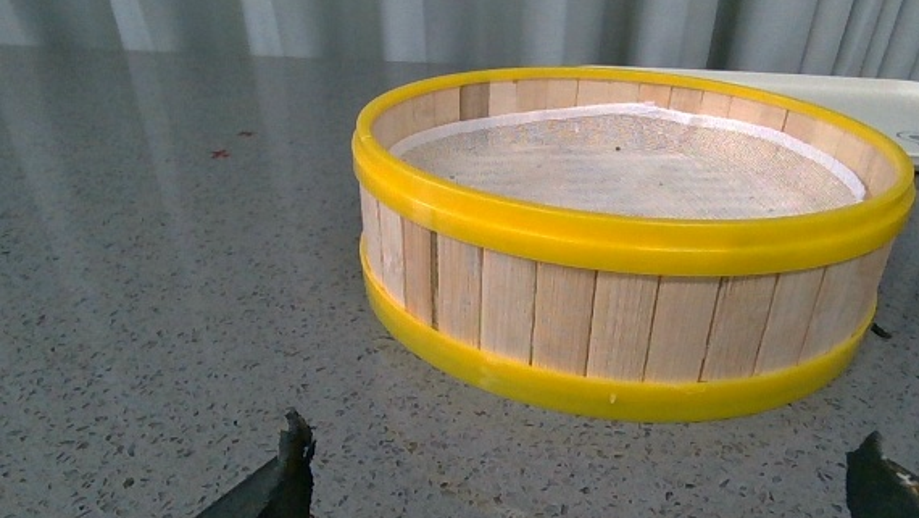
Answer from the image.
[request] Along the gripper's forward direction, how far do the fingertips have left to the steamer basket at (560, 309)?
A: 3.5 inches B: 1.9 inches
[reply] A
